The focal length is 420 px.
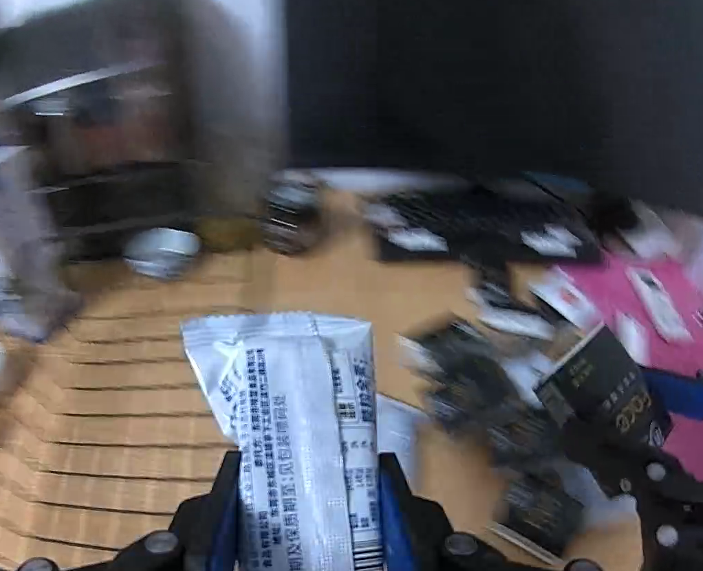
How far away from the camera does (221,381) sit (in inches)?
4.64

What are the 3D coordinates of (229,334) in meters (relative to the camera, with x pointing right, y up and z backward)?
(-0.037, -0.015, -0.124)

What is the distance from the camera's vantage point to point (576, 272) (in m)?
0.415

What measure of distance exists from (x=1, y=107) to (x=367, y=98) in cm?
37.9

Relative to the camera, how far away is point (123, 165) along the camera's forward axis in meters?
0.373

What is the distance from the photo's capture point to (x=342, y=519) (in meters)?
0.095

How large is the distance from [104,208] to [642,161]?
62.7cm

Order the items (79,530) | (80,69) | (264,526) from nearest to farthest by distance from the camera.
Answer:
(264,526), (79,530), (80,69)

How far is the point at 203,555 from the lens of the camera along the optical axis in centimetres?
6.7

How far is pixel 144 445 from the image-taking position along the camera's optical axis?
289 mm

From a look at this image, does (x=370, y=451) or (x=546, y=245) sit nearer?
(x=370, y=451)

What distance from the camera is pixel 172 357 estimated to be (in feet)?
1.186

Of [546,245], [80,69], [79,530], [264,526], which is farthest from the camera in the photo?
[546,245]

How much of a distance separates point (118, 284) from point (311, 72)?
302 mm

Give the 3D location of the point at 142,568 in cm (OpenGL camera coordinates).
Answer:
(-3.8, -5.2, -5.8)

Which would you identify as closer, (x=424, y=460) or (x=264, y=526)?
(x=264, y=526)

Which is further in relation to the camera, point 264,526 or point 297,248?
point 297,248

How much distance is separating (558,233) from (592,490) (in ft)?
1.029

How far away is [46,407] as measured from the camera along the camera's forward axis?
0.964 feet

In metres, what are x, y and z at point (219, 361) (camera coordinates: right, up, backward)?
(-0.039, -0.022, -0.119)

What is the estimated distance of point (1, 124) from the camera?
0.989ft

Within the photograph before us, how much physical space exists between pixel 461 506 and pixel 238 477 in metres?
0.207

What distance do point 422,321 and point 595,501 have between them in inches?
8.74
